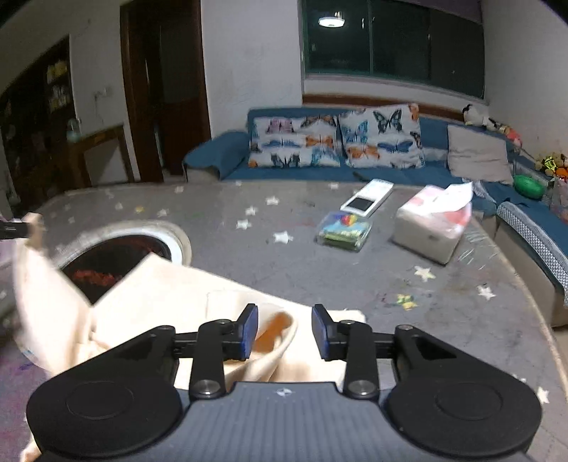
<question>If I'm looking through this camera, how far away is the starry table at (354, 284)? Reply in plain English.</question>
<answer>Maybe 0.29 m.</answer>
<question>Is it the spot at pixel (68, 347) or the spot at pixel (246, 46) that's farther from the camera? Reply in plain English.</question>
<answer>I think the spot at pixel (246, 46).</answer>
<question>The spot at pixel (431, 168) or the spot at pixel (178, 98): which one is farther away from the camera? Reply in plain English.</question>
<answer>It's the spot at pixel (178, 98).</answer>
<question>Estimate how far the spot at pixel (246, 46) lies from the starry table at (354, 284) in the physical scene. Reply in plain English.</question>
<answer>About 2.13 m.</answer>
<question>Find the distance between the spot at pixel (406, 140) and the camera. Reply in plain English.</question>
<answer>Roughly 1.65 m.</answer>
